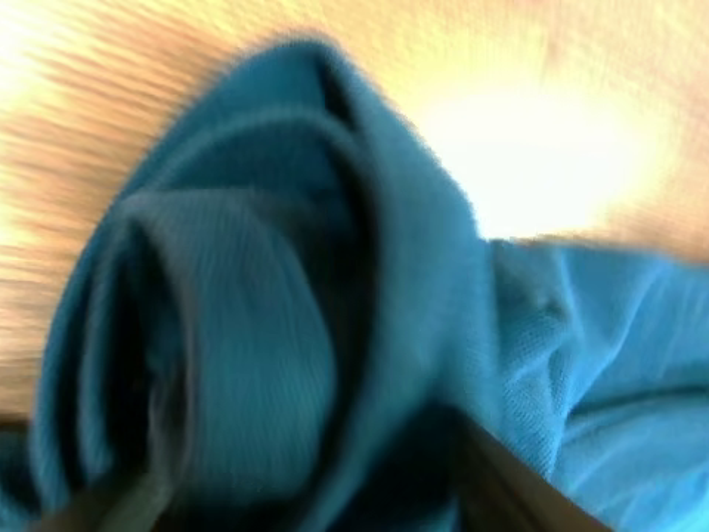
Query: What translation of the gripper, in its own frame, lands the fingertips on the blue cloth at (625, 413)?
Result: right by 141 millimeters / down by 87 millimeters / forward by 99 millimeters
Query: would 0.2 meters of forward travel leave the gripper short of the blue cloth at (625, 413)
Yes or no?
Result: no
